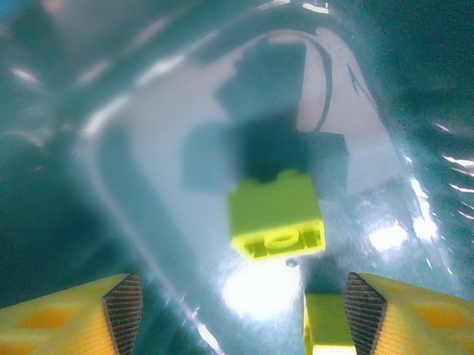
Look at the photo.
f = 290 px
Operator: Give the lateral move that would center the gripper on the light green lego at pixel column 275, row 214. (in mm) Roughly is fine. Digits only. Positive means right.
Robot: 12
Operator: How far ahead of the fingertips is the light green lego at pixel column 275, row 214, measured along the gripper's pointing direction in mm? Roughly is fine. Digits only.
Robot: 17
